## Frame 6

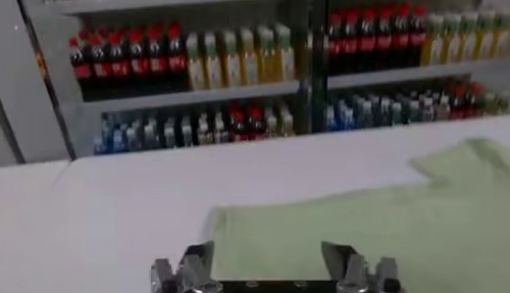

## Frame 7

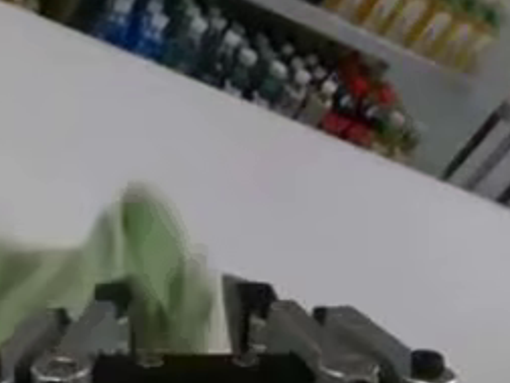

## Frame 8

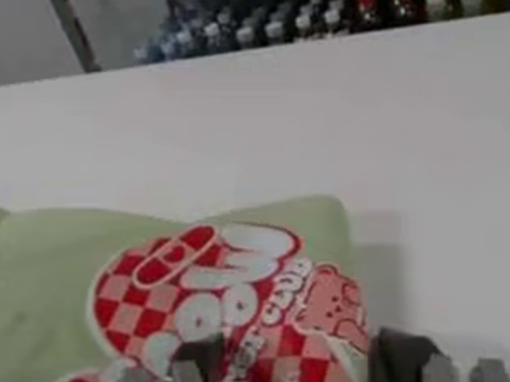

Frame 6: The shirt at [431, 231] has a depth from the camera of 0.42 metres.
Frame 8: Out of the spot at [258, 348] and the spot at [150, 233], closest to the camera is the spot at [258, 348].
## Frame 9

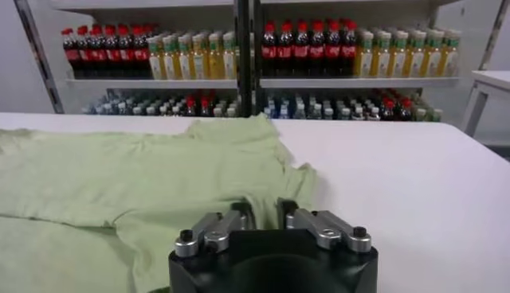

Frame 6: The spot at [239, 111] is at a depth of 1.48 metres.
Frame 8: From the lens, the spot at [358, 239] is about 0.28 metres away.
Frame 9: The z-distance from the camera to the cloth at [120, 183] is 0.37 metres.
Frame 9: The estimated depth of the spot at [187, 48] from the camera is 1.25 metres.
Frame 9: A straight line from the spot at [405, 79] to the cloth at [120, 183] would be 1.22 metres long.
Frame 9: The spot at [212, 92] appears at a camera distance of 1.48 metres.
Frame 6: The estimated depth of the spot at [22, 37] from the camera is 1.77 metres.
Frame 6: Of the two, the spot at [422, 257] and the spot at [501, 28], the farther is the spot at [501, 28].
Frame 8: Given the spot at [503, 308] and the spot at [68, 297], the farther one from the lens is the spot at [68, 297].
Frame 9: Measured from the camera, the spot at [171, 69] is 1.27 metres away.
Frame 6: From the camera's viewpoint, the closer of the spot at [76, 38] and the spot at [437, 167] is the spot at [437, 167].
